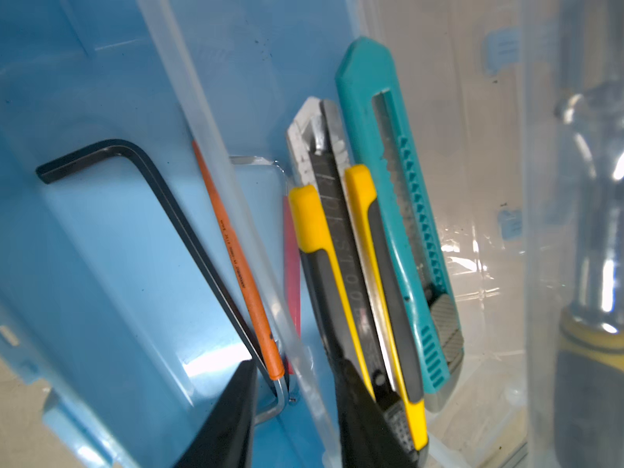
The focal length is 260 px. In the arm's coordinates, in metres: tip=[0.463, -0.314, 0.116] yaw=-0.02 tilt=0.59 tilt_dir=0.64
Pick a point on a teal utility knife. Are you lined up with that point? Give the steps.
Teal utility knife: at (370, 96)
Spot straight below the gripper: (228, 293)
Error right in the picture ≈ 0.037 m
Error up in the picture ≈ 0.097 m
Picture right, in the arm's axes = (cos(yaw), sin(yaw)) = (cos(-0.02), sin(-0.02)) = (1.000, -0.020)
Picture up, in the arm's axes = (-sin(yaw), cos(yaw)) = (0.020, 1.000)
Move = error right × picture right + error up × picture up = 0.037 × (1.000, -0.020) + 0.097 × (0.020, 1.000) = (0.039, 0.096) m
Goal = tip + move = (0.463, -0.314) + (0.039, 0.096) = (0.502, -0.218) m
Length of the move = √(0.039² + 0.096²) = 0.104 m
Lined up (within 0.02 m)? 0.104 ≥ 0.02, so no
